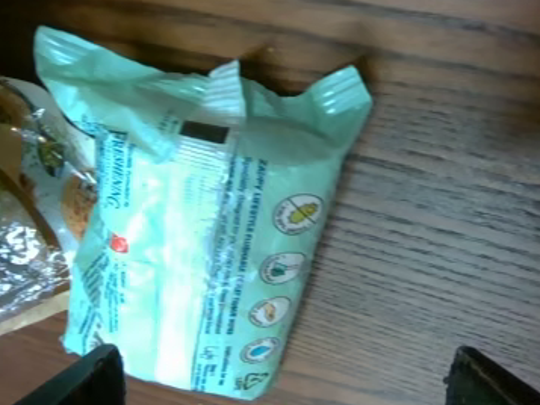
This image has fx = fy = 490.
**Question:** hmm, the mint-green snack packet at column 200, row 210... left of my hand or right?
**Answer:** left

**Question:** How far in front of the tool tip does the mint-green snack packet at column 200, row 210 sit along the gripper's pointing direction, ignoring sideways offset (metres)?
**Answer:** 0.029

